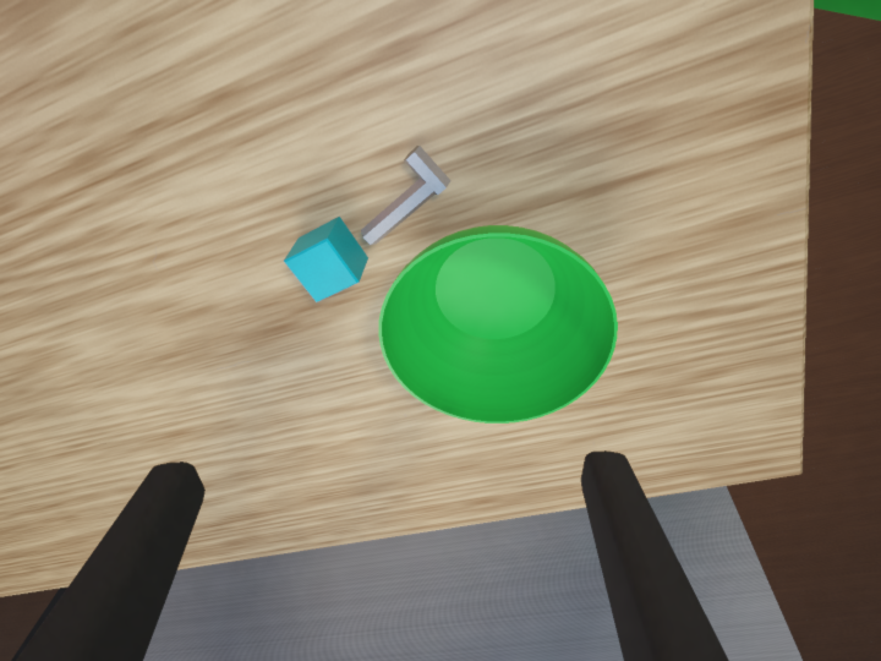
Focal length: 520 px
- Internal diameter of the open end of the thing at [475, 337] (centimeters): 8.9
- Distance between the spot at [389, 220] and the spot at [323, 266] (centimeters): 3.2
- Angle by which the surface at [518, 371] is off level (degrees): 58
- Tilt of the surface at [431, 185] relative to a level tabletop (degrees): 1
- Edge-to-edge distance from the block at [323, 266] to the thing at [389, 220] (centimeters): 0.6
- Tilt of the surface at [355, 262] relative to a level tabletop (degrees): 90
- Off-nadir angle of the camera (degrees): 37
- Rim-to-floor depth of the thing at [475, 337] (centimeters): 3.6
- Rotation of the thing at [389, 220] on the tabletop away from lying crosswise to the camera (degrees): 42
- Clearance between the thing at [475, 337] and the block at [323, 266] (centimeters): 1.6
